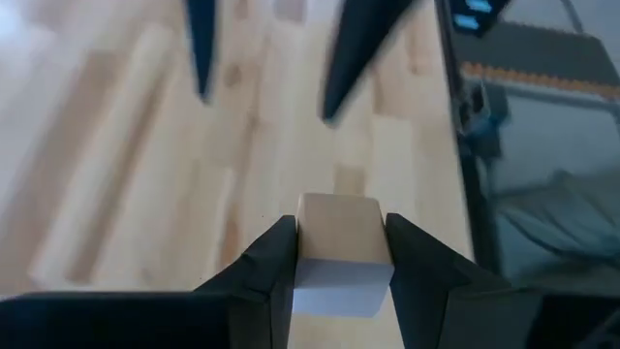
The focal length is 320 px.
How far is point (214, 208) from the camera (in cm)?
27.6
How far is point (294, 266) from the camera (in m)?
0.093
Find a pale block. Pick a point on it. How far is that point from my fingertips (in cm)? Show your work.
Where the fingertips would meet: pixel (340, 232), depth ≈ 11.0 cm
Pale block: pixel (345, 268), depth ≈ 9.2 cm
Ahead = object depth − fingertip depth = 9.2 − 11.0 = -1.8 cm
Right of the fingertips ≈ 0.0 cm
Down from the fingertips ≈ 0.7 cm
Straight-line distance = √(ahead² + right² + down²) = √((-1.8)² + 0.0² + 0.7²) = 1.9 cm
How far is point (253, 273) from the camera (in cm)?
6.6
